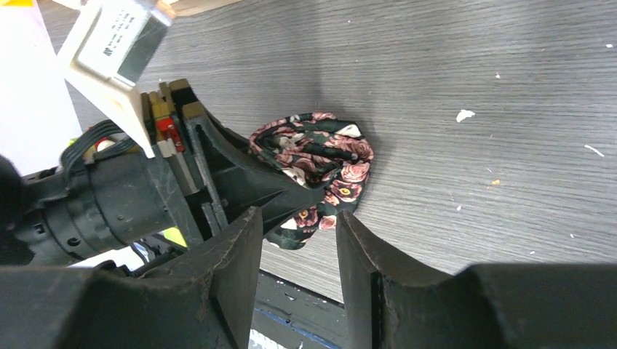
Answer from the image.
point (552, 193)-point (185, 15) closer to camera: Point (552, 193)
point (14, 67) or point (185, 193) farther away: Point (14, 67)
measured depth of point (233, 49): 27.7 cm
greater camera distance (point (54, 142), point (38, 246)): Point (54, 142)
